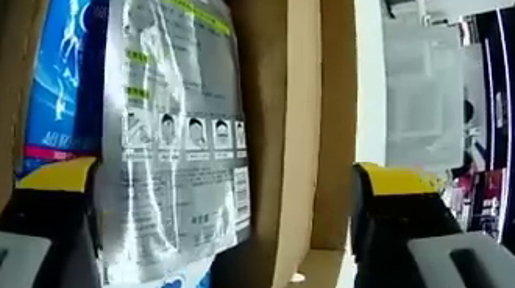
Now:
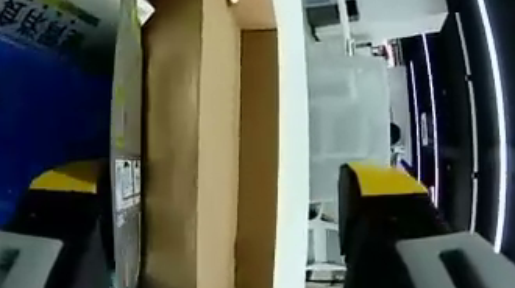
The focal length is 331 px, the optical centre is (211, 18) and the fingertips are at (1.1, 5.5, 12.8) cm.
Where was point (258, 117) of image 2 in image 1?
[337, 80]
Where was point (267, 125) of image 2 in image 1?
[346, 83]
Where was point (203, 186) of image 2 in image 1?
[288, 142]
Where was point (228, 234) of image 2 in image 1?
[309, 189]
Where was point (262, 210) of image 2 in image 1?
[339, 172]
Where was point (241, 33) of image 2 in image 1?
out of view
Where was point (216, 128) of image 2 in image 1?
[300, 85]
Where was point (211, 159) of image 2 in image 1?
[295, 118]
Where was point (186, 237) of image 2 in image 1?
[271, 190]
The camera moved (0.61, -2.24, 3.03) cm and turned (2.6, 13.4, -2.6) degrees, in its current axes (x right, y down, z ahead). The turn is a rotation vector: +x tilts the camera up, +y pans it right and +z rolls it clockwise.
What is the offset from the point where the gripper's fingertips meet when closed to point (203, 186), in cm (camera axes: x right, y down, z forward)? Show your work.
Match in image 1: (288, 142)
Lens distortion: too large to triangulate
Depth by eye ~ 17.9 cm
Right of the camera ~ -0.5 cm
Down from the camera ~ 10.0 cm
From the fingertips = (right, down, depth) - fingertips = (-0.5, 10.0, 17.9) - (1.1, 5.5, 12.8) = (-1.6, 4.5, 5.1) cm
If I closed now, would that point be between the fingertips? no
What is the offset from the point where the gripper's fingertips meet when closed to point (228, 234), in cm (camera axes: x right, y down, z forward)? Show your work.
Match in image 1: (309, 189)
Lens distortion: too large to triangulate
Depth by eye ~ 24.2 cm
Right of the camera ~ 1.5 cm
Down from the camera ~ 18.8 cm
From the fingertips = (right, down, depth) - fingertips = (1.5, 18.8, 24.2) - (1.1, 5.5, 12.8) = (0.4, 13.3, 11.4) cm
If I closed now, would that point be between the fingertips? no
